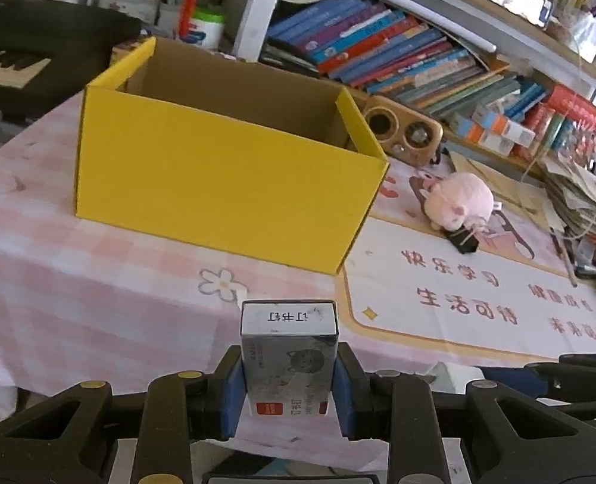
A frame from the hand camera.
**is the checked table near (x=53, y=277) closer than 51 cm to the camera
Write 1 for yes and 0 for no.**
1

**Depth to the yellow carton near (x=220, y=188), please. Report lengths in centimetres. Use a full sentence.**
Measured from the camera, the yellow carton near (x=220, y=188) is 33.4 cm away.

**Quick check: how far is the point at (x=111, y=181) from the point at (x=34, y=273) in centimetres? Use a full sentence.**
The distance separating the point at (x=111, y=181) and the point at (x=34, y=273) is roughly 9.4 cm.

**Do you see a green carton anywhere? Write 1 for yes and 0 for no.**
0

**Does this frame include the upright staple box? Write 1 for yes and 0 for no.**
1

